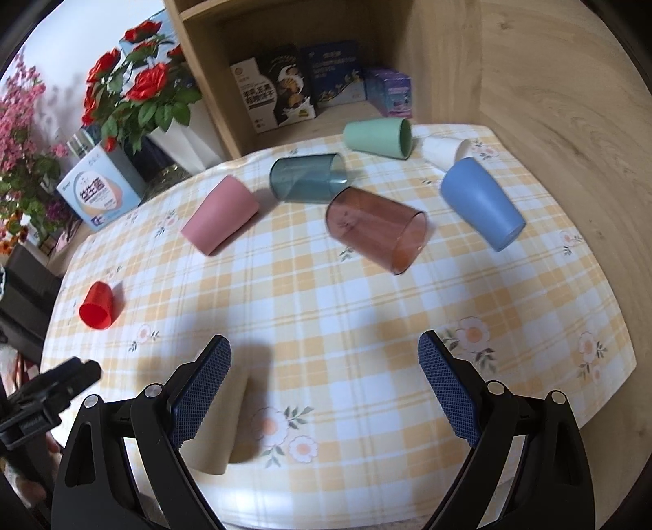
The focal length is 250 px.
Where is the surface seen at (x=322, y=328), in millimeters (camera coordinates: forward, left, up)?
(249, 0, -57)

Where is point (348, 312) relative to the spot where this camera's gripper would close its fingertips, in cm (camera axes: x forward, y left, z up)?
(12.4, -2.6, -0.5)

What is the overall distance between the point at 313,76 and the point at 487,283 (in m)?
0.675

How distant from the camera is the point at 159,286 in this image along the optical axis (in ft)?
1.087

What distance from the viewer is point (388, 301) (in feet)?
0.822

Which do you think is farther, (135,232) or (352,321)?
(135,232)

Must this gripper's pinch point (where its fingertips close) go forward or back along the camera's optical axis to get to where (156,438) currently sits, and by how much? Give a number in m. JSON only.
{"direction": "back", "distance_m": 0.082}

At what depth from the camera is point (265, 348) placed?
248 mm

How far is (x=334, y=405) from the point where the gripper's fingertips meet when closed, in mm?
113

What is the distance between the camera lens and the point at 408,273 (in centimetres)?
26.3

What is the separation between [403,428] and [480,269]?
18.8 centimetres

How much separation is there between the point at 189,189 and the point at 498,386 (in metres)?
0.575

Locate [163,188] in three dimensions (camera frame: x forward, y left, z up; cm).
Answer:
(58.6, 45.1, 23.6)

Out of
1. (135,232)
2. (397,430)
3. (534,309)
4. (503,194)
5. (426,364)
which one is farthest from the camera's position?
(135,232)

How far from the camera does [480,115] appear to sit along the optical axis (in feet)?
1.326

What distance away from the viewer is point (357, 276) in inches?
10.82

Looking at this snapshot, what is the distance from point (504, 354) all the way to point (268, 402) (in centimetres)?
23.6

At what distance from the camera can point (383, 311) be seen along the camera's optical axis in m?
0.246

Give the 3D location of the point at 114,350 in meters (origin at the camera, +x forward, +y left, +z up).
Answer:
(0.282, 0.328, -0.124)

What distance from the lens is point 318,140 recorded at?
1.517 ft

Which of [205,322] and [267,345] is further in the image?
[205,322]

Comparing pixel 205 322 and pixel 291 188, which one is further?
pixel 291 188

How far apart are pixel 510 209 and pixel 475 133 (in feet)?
0.972

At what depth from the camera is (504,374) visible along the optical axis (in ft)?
0.587

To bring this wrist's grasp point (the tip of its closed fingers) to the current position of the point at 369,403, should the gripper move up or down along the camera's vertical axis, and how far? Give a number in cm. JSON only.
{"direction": "down", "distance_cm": 8.0}

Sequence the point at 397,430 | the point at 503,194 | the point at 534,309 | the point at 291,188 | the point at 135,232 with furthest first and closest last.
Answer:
1. the point at 135,232
2. the point at 291,188
3. the point at 503,194
4. the point at 534,309
5. the point at 397,430

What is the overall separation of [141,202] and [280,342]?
648 mm
